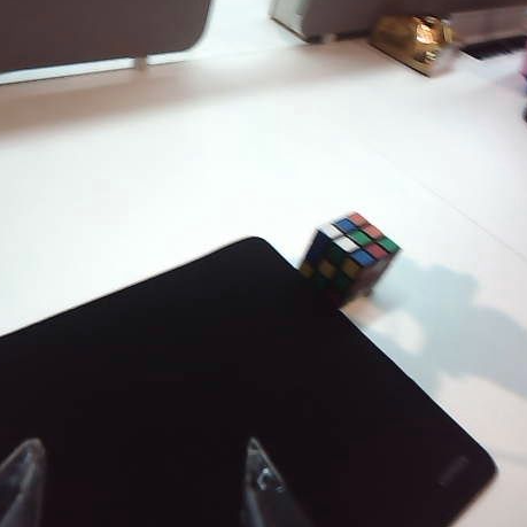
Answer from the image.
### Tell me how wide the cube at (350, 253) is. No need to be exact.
3 inches.

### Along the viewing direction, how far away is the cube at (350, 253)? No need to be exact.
18 inches.

